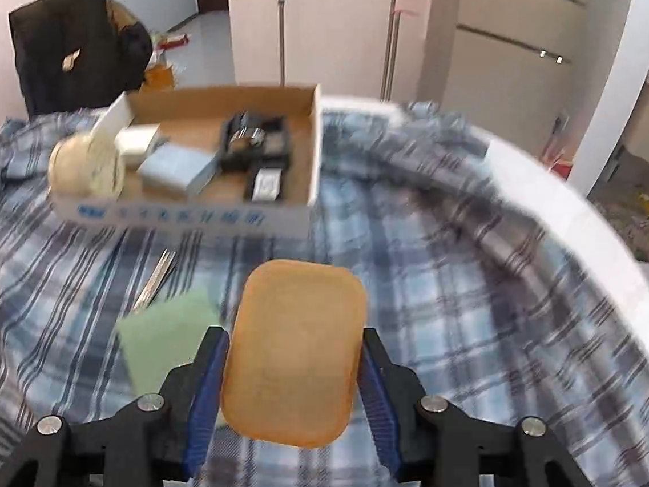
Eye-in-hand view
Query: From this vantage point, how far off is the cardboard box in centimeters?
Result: About 39.4 cm.
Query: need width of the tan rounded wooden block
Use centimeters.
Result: About 4.1 cm.
